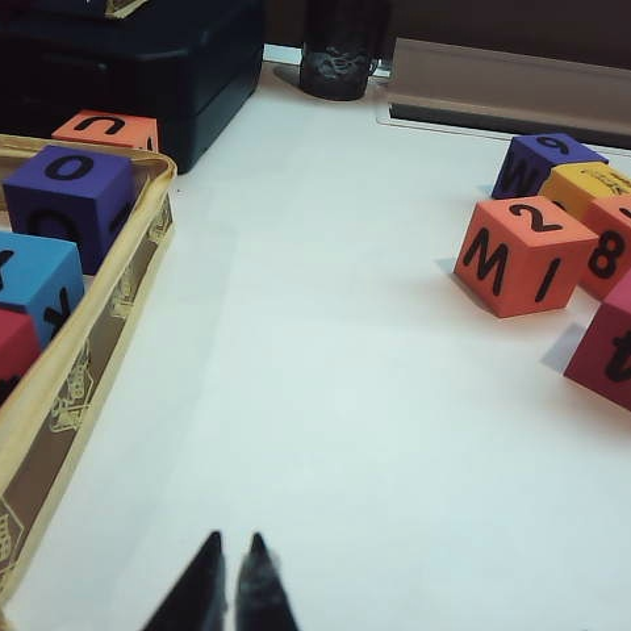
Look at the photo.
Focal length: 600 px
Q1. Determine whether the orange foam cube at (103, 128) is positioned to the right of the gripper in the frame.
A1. no

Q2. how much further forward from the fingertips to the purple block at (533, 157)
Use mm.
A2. Something like 377 millimetres.

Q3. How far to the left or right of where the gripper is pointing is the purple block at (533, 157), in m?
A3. Roughly 0.180 metres right.

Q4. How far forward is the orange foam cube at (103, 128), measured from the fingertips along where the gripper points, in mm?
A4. 323 millimetres in the pointing direction.

